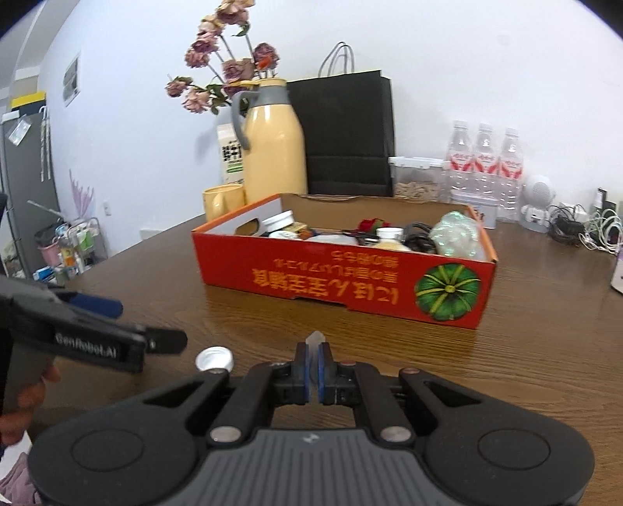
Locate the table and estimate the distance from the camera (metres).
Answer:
(525,362), 0.194 metres

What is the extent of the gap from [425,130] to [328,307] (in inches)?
22.01

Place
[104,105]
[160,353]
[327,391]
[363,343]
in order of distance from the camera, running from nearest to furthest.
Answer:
[327,391] → [160,353] → [363,343] → [104,105]

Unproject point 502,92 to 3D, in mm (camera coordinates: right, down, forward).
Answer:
(444, -443, 457)

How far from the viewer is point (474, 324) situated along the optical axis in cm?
23.8

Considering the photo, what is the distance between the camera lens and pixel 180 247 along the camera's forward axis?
0.498m

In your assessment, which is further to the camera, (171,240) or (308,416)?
(171,240)

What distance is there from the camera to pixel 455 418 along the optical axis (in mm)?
58

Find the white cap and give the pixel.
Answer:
[214, 358]

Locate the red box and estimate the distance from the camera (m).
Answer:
(342, 280), 0.271 m

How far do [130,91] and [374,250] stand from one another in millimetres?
1419

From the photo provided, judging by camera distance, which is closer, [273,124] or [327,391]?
[327,391]

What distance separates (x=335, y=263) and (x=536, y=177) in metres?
0.573

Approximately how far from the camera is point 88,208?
1.497 m

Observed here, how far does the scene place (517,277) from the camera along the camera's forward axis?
0.327m

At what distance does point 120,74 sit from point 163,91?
43.4cm

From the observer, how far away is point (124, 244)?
1420mm

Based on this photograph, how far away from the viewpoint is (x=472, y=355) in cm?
21.3

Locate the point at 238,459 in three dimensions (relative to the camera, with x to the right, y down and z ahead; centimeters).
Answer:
(-1.4, 3.4, 4.7)

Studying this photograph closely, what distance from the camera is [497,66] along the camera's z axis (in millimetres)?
429
